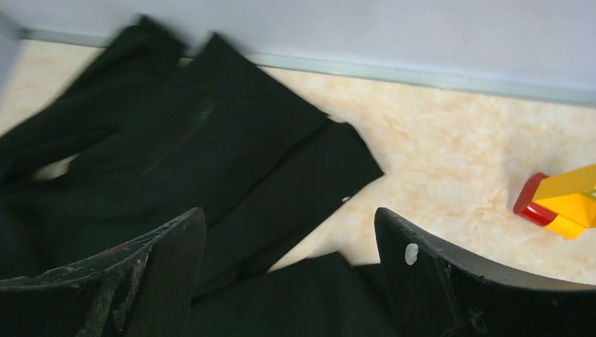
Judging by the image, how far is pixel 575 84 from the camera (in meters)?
0.44

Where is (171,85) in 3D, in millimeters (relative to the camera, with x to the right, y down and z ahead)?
(-206, -139, 493)

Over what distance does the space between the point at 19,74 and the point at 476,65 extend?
0.83 metres

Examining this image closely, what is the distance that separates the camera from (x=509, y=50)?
0.41 metres

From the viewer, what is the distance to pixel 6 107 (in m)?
0.58

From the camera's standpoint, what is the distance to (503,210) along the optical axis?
40.1cm

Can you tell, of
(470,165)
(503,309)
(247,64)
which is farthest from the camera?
(247,64)

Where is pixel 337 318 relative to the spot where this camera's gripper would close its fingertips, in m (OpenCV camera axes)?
(0.050, 0.157, 0.213)

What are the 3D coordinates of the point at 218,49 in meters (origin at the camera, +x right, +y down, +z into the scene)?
(-0.136, -0.206, 0.513)

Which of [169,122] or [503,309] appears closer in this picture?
[503,309]

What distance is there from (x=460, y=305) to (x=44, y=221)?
567mm

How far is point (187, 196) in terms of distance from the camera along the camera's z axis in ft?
1.50

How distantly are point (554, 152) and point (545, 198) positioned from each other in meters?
0.11

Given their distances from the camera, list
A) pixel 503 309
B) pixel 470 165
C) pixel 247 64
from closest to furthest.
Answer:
pixel 503 309, pixel 470 165, pixel 247 64

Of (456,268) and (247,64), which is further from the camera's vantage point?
(247,64)

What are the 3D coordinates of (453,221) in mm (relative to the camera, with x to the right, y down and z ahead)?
(210, 69, 408)

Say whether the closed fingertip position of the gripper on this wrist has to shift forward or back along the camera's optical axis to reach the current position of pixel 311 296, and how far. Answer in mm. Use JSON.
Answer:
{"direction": "forward", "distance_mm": 247}

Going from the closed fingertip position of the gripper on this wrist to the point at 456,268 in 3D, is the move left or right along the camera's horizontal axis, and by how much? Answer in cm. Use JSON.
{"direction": "right", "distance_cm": 4.4}

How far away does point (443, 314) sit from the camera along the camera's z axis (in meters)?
0.08

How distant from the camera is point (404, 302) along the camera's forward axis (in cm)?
10.7

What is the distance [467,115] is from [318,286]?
32.3 centimetres

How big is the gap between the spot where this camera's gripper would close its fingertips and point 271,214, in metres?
0.28

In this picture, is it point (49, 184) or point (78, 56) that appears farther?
point (78, 56)

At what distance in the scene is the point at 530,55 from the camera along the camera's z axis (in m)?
0.41

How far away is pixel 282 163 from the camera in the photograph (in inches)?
17.44

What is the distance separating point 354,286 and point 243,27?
1.359 ft

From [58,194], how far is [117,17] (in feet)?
1.03
